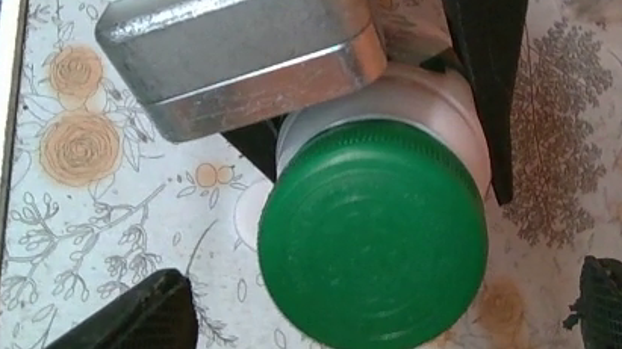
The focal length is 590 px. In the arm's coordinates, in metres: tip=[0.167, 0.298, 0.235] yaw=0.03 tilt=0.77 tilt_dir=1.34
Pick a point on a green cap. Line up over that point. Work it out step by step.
Green cap: at (371, 248)
Going straight down, the gripper lands at: (380, 289)
Error right in the picture ≈ -0.002 m
Error up in the picture ≈ 0.007 m
Picture right, in the arm's axes = (cos(yaw), sin(yaw)) = (cos(0.03), sin(0.03)) = (1.000, 0.030)
Picture up, in the arm's axes = (-sin(yaw), cos(yaw)) = (-0.030, 1.000)
Move = error right × picture right + error up × picture up = -0.002 × (1.000, 0.030) + 0.007 × (-0.030, 1.000) = (-0.002, 0.007) m
New position = tip + move = (0.167, 0.298) + (-0.002, 0.007) = (0.165, 0.305) m
Distance to move = √((-0.002)² + 0.007²) = 0.007 m
Lined up before moving (within 0.02 m)? 0.007 < 0.02, so yes
